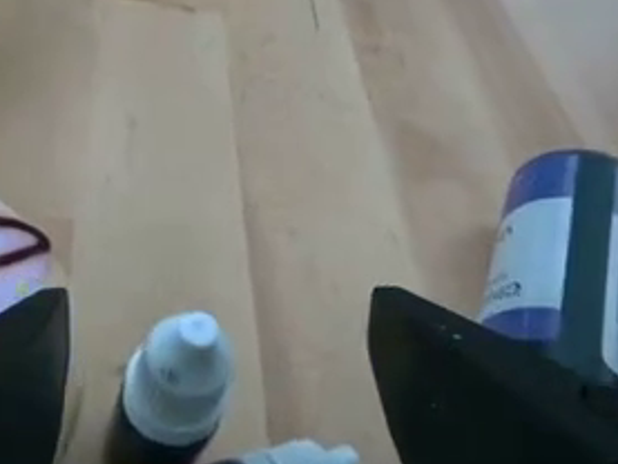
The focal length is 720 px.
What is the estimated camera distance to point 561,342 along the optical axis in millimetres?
157

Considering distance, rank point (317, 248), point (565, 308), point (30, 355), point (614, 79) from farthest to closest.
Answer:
point (614, 79) > point (317, 248) > point (565, 308) > point (30, 355)

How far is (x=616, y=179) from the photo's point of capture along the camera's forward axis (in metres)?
0.19

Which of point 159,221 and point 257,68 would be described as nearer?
point 159,221

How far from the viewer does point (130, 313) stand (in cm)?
15.9

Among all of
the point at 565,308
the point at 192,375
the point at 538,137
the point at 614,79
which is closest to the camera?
the point at 192,375

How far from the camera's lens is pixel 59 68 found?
7.67 inches

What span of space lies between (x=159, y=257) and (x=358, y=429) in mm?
59

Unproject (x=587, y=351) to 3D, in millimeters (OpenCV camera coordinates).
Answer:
(53, 23, 157)

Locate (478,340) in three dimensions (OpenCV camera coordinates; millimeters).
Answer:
(19, 13, 92)

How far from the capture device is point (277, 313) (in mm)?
175

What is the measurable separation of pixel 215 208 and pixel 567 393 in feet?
0.39

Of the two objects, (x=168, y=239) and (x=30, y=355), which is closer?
(x=30, y=355)

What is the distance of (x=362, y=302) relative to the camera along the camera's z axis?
7.32 inches

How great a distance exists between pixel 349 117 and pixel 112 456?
0.13 m

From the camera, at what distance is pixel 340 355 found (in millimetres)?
175

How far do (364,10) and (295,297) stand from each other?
0.13 meters

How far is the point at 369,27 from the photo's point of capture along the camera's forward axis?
0.854 ft

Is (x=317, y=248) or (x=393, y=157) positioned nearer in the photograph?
(x=317, y=248)

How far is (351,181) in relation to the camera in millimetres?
211

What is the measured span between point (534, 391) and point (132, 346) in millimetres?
97

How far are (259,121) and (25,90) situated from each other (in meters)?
0.07

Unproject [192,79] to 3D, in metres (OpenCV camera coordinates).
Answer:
(-0.035, -0.046, 0.212)
